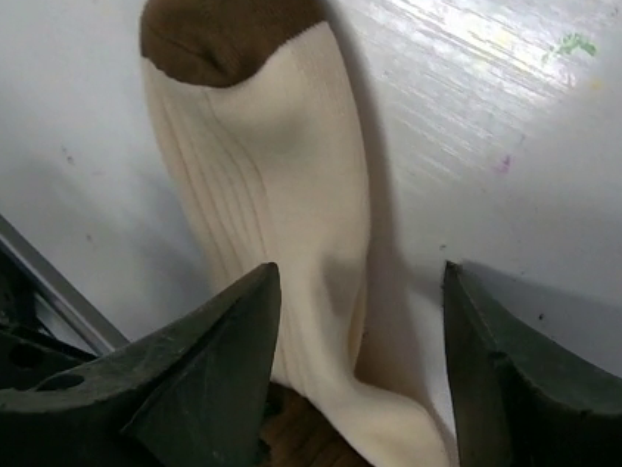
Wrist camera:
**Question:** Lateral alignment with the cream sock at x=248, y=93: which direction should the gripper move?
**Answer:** Left.

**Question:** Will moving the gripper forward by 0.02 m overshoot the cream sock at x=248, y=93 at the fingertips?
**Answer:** No.

